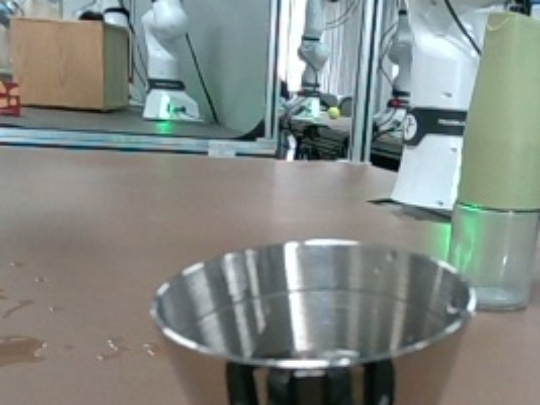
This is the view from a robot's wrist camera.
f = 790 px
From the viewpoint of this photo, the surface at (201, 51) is 288 cm away.
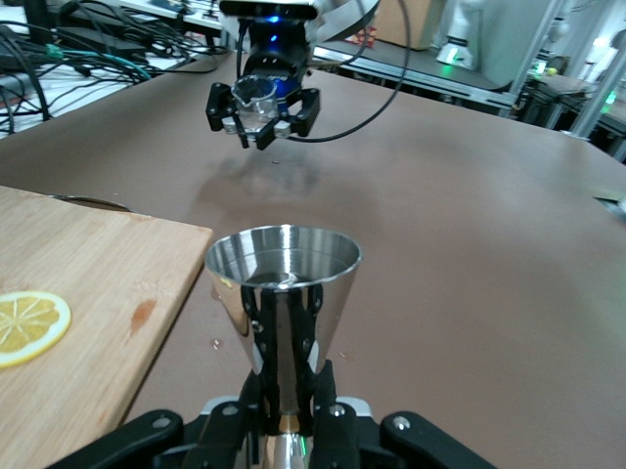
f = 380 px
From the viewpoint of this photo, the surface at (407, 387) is 28 cm away.
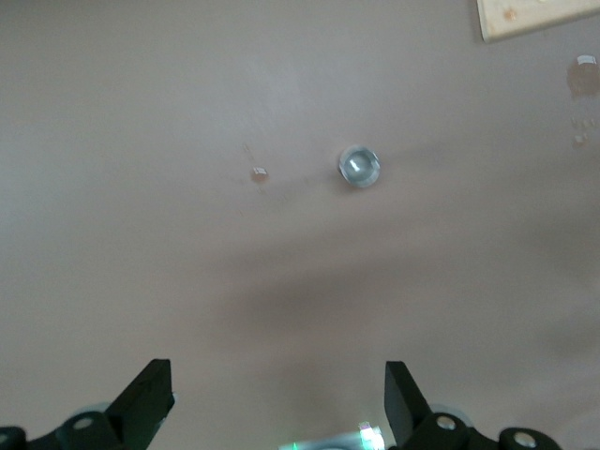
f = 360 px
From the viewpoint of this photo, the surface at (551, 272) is 61 cm away.
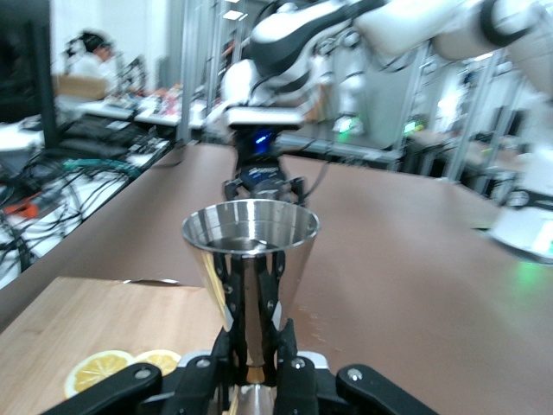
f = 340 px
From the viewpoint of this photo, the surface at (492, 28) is 53 cm away.
